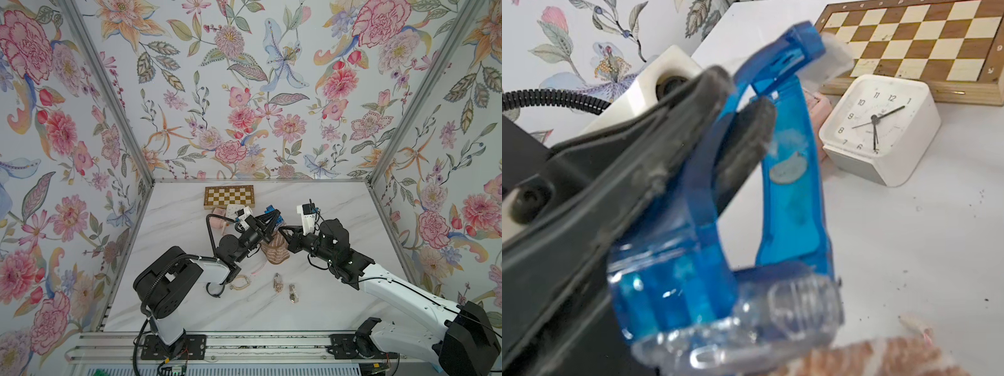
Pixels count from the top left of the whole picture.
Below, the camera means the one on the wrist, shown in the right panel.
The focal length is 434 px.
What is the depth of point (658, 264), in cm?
6.9
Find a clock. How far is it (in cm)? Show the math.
Position in the image: (881, 127)
Opposite edges: (840, 98), (925, 154)
Apparent size = √((925 − 840)² + (154 − 98)²) = 102 px
True size ≈ 9.4 cm
Distance from the camera = focal length × true size ÷ apparent size = 434 × 9.4 ÷ 102 = 40.0 cm
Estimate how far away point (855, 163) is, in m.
0.392
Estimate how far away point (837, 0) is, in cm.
62.6
